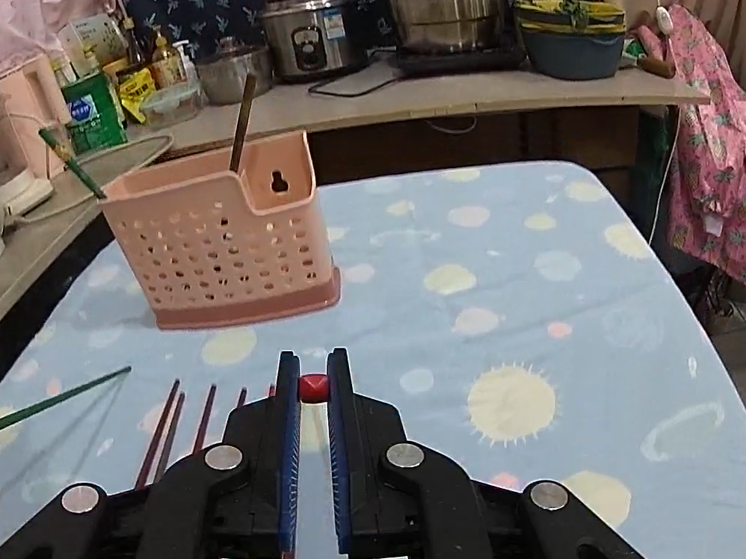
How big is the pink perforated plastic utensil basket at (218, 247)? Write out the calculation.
Real size ≈ 15.9 cm
Opposite edges: (200, 154), (240, 323)
Size in pixels = √((240 − 200)² + (323 − 154)²) = 174 px
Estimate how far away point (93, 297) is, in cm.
51.9
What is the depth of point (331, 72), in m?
1.036
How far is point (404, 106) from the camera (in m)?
0.765
